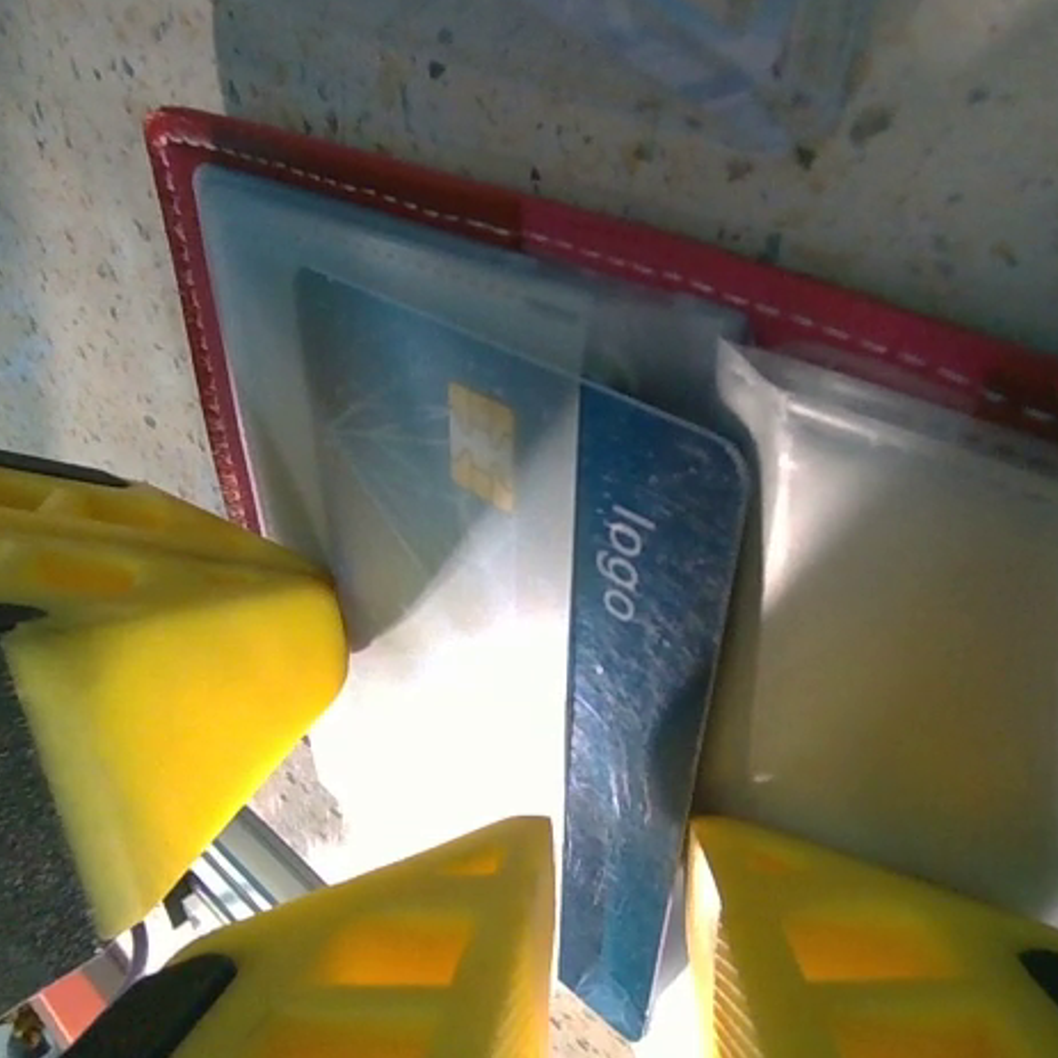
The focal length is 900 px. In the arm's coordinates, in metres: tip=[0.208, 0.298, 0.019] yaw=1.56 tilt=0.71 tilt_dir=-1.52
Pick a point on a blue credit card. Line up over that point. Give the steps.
Blue credit card: at (661, 483)
Where the gripper would land: (631, 849)
Gap right in the image ≈ 0.004 m
Gap up in the image ≈ 0.044 m
Image right, in the arm's axes = (cos(yaw), sin(yaw)) = (cos(1.56), sin(1.56)) = (0.011, 1.000)
Image up, in the arm's axes = (-sin(yaw), cos(yaw)) = (-1.000, 0.011)
Move = gap right × image right + gap up × image up = 0.004 × (0.011, 1.000) + 0.044 × (-1.000, 0.011) = (-0.044, 0.004) m
Target = tip + move = (0.208, 0.298) + (-0.044, 0.004) = (0.164, 0.302) m
Length of the move = √((-0.044)² + 0.004²) = 0.044 m
Already lined up (within 0.02 m)? 0.044 ≥ 0.02, so no
